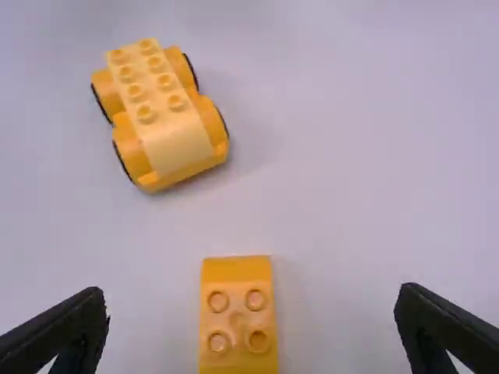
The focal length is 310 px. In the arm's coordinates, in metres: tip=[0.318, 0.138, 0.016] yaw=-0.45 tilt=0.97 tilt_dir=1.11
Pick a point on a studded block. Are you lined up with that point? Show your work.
Studded block: at (238, 315)
Where the gripper would land if lowered straight down: (251, 316)
Gap right in the picture ~ -0.006 m
Gap up in the picture ~ 0.001 m
Picture right, in the arm's axes = (cos(yaw), sin(yaw)) = (cos(-0.45), sin(-0.45)) = (0.900, -0.435)
Picture up, in the arm's axes = (-sin(yaw), cos(yaw)) = (0.435, 0.900)
Move = gap right * picture right + gap up * picture up = -0.006 * (0.900, -0.435) + 0.001 * (0.435, 0.900) = (-0.005, 0.004) m
Target = tip + move = (0.318, 0.138) + (-0.005, 0.004) = (0.313, 0.142) m
Distance to move = sqrt((-0.005)**2 + 0.004**2) = 0.006 m
Lined up (within 0.02 m)? 0.006 < 0.02, so yes
